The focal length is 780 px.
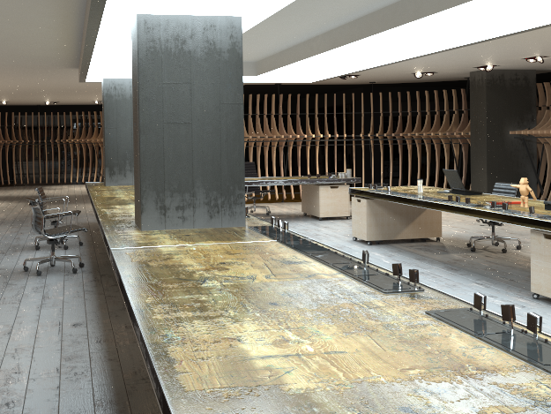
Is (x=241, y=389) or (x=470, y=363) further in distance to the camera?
(x=470, y=363)

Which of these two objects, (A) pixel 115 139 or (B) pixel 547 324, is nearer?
(B) pixel 547 324

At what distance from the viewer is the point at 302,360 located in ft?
8.79

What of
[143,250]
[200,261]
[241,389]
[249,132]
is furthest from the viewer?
[249,132]

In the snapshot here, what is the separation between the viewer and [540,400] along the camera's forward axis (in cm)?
226

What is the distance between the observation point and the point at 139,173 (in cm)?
647

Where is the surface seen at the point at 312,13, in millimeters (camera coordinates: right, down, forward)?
(382, -1989, 7949)

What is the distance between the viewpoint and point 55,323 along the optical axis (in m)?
6.48

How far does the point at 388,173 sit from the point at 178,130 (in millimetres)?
16866

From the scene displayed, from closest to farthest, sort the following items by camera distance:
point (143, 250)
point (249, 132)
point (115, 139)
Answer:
point (143, 250) → point (115, 139) → point (249, 132)

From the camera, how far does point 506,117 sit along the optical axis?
609 inches

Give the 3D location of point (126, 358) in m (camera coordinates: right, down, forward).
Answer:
(-1.02, 1.04, 5.42)

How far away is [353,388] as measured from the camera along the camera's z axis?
2380mm

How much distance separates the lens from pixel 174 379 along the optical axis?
8.18 ft

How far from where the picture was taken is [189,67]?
6.48m

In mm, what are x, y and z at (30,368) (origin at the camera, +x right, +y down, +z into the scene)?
(-1622, 1064, 5225)

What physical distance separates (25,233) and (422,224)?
253 inches

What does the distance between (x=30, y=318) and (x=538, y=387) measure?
17.0 feet

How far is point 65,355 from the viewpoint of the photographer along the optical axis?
18.1 ft

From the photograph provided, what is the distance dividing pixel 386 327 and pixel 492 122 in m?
13.0

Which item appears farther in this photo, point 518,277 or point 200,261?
point 518,277

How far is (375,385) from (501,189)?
842cm

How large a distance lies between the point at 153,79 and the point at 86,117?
77.5 ft
